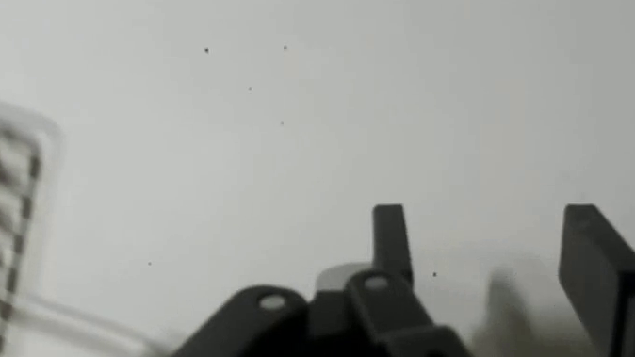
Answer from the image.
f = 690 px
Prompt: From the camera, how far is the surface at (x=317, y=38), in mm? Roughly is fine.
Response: roughly 282 mm

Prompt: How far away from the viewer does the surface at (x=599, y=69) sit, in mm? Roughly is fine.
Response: roughly 279 mm

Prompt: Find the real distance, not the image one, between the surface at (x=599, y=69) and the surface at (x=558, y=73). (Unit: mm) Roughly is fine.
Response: roughly 17 mm

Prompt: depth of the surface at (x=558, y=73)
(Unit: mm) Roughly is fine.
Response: roughly 281 mm

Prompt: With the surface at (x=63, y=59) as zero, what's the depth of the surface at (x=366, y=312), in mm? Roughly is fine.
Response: roughly -176 mm

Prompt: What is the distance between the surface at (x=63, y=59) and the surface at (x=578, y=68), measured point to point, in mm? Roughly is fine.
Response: roughly 213 mm

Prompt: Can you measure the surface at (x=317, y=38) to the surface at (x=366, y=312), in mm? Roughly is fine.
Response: roughly 184 mm

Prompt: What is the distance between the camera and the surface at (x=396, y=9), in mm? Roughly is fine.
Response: roughly 276 mm

